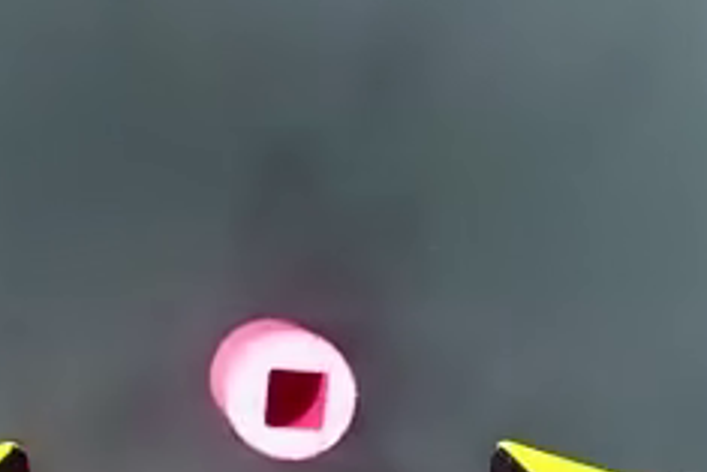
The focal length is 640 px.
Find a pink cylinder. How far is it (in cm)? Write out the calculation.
Pixel: (281, 380)
Edges: (253, 445), (310, 332)
Span in pixels = √((310 - 253)² + (445 - 332)²) = 127 px
Physical span ≈ 3.4 cm
Depth = focal length × physical span / span in pixels = 640 × 3.4 / 127 = 17.1 cm
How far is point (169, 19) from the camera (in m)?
0.223
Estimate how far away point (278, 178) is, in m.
0.222
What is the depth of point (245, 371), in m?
0.165
